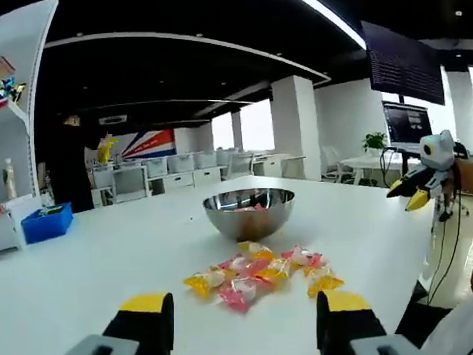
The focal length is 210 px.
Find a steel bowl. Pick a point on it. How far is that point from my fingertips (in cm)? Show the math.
Where the fingertips would meet: at (239, 274), depth ≈ 12.4 cm
Steel bowl: at (249, 212), depth ≈ 36.4 cm
Forward = object depth − fingertip depth = 36.4 − 12.4 = 24.0 cm
Right of the fingertips ≈ 1.2 cm
Down from the fingertips ≈ -1.8 cm
Distance = √(forward² + right² + down²) = √(24.0² + 1.2² + (-1.8)²) = 24.1 cm
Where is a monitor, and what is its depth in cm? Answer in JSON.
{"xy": [408, 122], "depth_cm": 79.9}
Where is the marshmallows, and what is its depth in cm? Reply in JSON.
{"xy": [261, 275], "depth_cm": 27.9}
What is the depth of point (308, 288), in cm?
25.0
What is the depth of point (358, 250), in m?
0.339
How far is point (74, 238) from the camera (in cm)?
50.7
